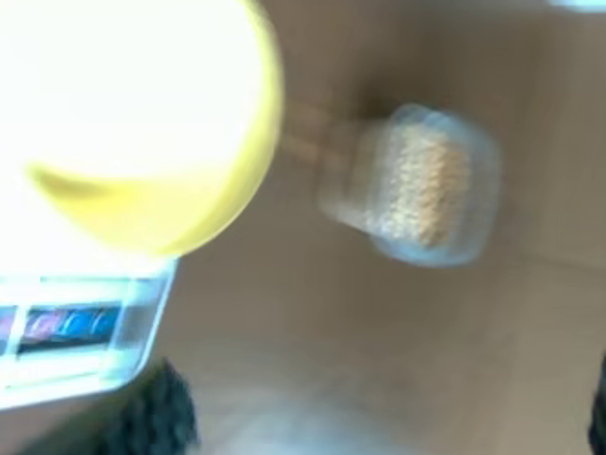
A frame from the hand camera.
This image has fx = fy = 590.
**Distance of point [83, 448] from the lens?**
7.5 cm

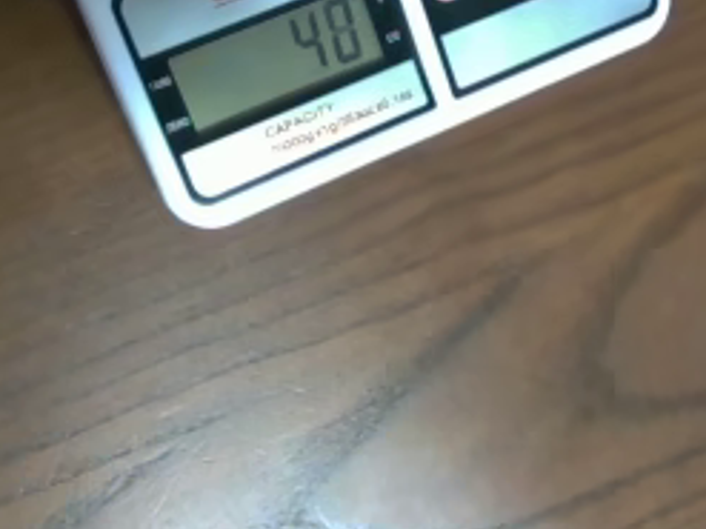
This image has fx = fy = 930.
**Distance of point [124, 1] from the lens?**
21.1 cm

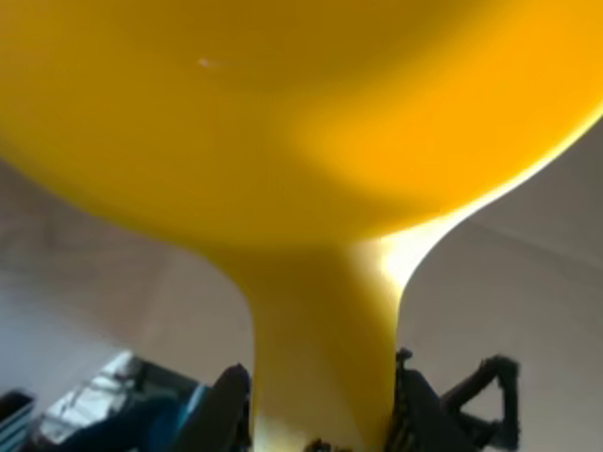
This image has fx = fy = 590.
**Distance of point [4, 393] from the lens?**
63.6 cm

